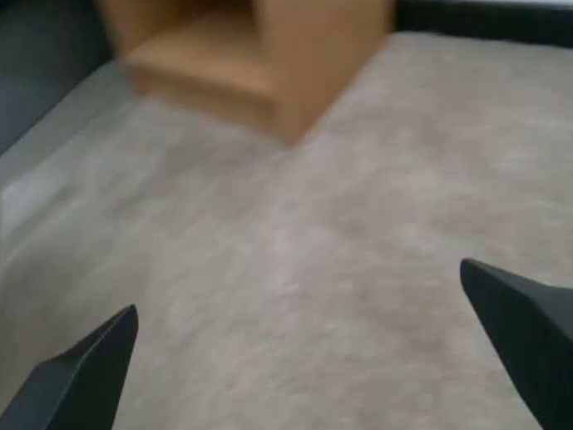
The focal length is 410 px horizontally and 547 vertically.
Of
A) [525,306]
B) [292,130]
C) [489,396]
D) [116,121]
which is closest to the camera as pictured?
[525,306]

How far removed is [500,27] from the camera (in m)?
0.619

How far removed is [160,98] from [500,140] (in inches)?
21.76

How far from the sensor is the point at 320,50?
1.872ft

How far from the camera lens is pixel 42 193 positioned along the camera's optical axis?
630 millimetres

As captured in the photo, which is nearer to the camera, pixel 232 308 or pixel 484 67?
pixel 232 308

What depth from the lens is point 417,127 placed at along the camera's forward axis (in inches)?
21.24

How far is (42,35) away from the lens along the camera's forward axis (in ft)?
2.570

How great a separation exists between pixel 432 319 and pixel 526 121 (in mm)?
266

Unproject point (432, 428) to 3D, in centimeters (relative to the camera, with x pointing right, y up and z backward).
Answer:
(10.9, -12.1, -30.7)

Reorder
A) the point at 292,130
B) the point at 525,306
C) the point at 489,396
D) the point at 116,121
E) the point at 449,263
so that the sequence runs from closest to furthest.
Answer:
the point at 525,306, the point at 489,396, the point at 449,263, the point at 292,130, the point at 116,121

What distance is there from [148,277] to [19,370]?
0.150 meters

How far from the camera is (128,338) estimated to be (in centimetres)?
12.1

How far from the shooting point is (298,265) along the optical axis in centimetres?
43.2

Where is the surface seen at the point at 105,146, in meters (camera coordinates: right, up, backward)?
(-0.307, 0.087, -0.680)

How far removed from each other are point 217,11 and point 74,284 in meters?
0.484

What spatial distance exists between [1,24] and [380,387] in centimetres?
77.6

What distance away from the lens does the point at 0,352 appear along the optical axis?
17.30 inches

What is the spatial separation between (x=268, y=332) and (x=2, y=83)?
654 millimetres

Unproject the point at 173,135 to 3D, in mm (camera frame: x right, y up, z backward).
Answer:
(-184, 97, -656)

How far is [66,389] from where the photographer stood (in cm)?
8.8

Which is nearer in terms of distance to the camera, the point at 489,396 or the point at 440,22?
the point at 489,396
